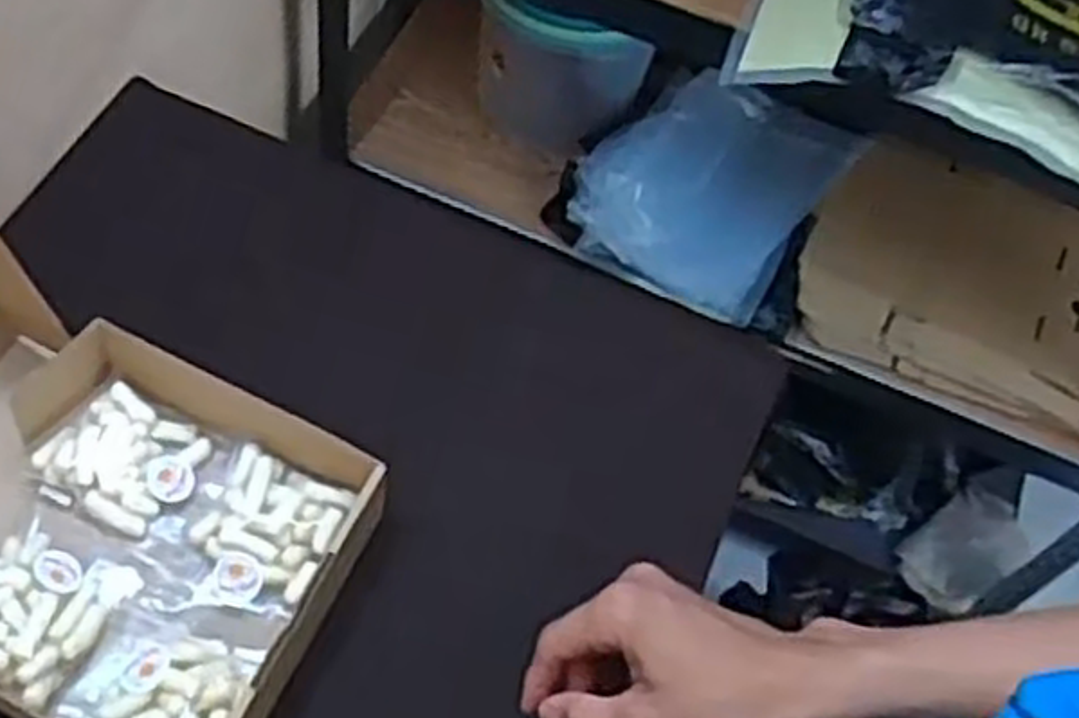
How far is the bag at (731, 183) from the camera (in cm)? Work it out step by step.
Edge pixels: (578, 161), (783, 263)
Actual size ≈ 23.7 cm
Apparent size = √((783 - 578)² + (263 - 161)²) = 229 px
Focal length ≈ 1210 px
Depth = focal length × actual size / apparent size = 1210 × 23.7 / 229 = 125.2 cm
